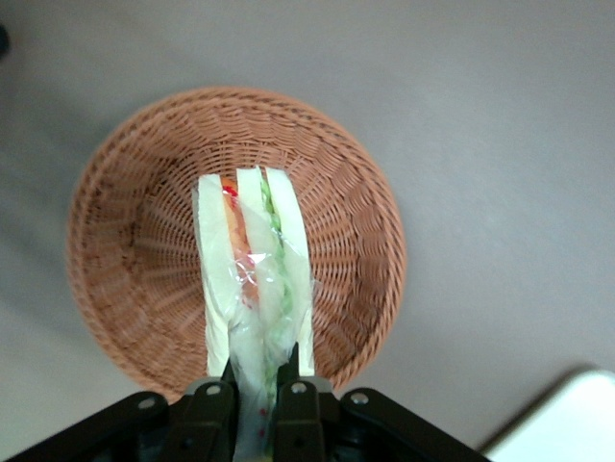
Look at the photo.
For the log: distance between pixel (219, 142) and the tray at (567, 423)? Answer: Roughly 46.3 cm
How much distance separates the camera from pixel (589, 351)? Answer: Roughly 38.4 cm
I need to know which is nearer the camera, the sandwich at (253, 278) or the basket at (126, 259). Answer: The sandwich
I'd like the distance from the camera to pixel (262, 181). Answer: Roughly 16.3 cm
